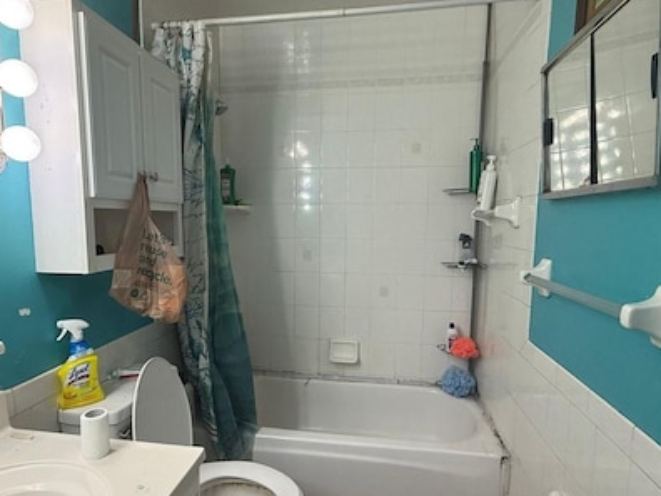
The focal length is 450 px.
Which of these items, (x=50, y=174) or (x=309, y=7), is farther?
(x=309, y=7)

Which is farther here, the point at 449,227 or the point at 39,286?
the point at 449,227

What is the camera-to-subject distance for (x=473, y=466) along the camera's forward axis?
1819 millimetres

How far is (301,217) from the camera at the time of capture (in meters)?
2.58

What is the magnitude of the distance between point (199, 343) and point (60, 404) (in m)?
0.68

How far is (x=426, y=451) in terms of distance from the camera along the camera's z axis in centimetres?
184

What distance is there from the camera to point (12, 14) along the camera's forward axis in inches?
43.5

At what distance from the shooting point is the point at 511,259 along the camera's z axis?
1883 millimetres

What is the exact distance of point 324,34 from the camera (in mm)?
2499

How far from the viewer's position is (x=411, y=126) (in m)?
2.48

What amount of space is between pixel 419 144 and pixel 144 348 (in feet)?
5.62

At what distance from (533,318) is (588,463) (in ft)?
1.76

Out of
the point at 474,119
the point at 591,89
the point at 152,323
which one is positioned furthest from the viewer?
the point at 474,119

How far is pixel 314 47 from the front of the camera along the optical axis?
252 centimetres

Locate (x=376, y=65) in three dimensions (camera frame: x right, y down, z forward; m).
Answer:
(0.24, -0.96, 2.49)

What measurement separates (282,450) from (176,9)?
2.13 metres

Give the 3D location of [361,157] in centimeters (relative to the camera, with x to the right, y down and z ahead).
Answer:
(16, -48, 252)

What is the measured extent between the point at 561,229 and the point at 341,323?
4.72 feet

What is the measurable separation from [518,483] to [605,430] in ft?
2.60

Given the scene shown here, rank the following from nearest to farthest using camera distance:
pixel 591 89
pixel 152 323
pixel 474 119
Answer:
pixel 591 89 → pixel 152 323 → pixel 474 119

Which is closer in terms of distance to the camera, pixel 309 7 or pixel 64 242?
pixel 64 242

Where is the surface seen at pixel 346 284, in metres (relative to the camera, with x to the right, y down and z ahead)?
(0.08, 0.22, 2.57)

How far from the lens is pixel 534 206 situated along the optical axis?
5.31 ft
